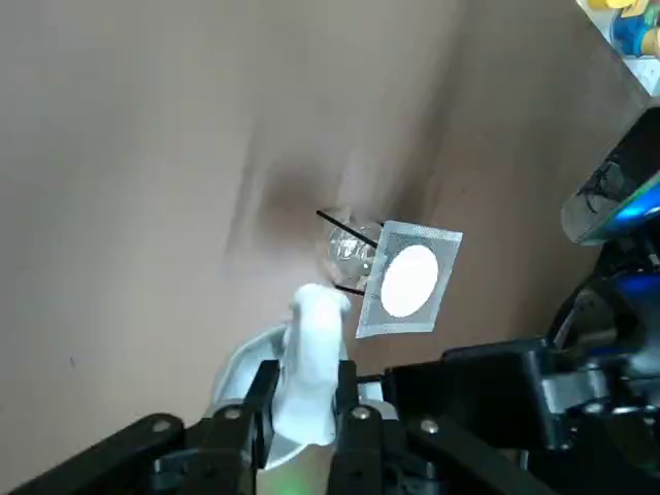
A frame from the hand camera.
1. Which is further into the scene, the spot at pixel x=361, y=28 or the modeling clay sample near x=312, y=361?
spot at pixel x=361, y=28
